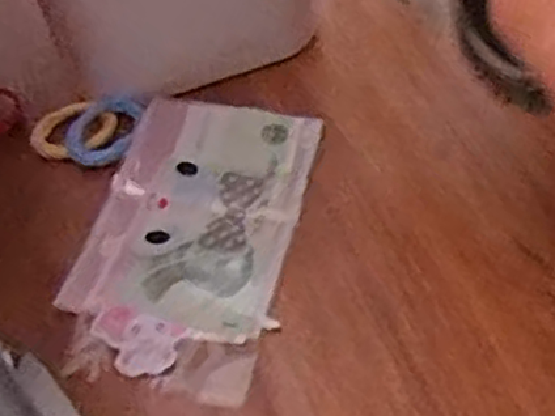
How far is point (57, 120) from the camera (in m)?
0.438
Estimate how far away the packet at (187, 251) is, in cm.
39.5
